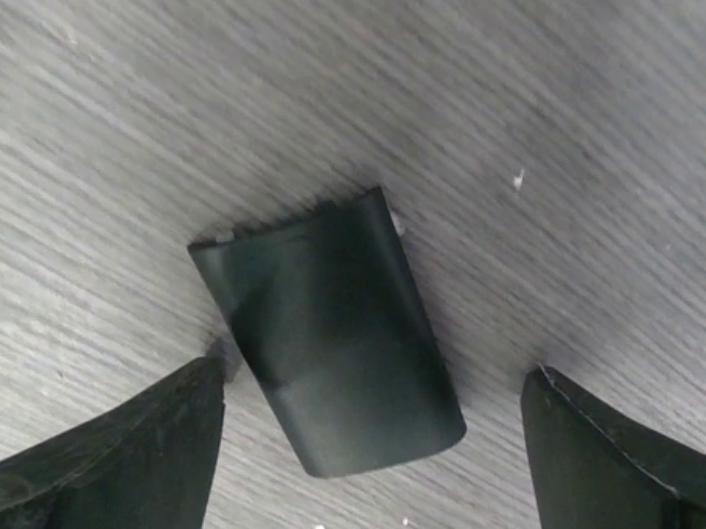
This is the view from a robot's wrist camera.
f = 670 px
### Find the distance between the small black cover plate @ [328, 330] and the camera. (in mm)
I'd estimate 133 mm.

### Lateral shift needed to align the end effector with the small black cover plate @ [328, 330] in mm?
Probably 8 mm to the left.

